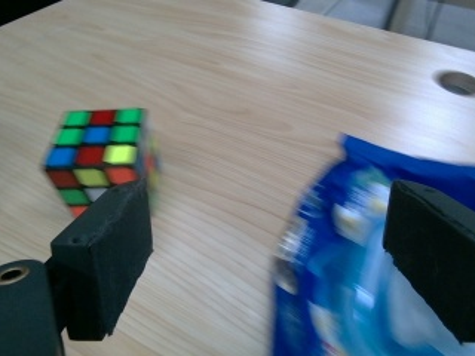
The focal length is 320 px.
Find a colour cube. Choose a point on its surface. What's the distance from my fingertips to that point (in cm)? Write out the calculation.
Where the fingertips would meet: pixel (266, 196), depth ≈ 11.2 cm
Colour cube: pixel (101, 157), depth ≈ 19.5 cm
Forward = object depth − fingertip depth = 19.5 − 11.2 = 8.3 cm
Right of the fingertips ≈ -9.3 cm
Down from the fingertips ≈ -1.9 cm
Straight-line distance = √(forward² + right² + down²) = √(8.3² + (-9.3)² + (-1.9)²) = 12.6 cm
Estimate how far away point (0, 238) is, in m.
0.226
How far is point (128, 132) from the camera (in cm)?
20.9
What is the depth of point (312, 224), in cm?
22.1
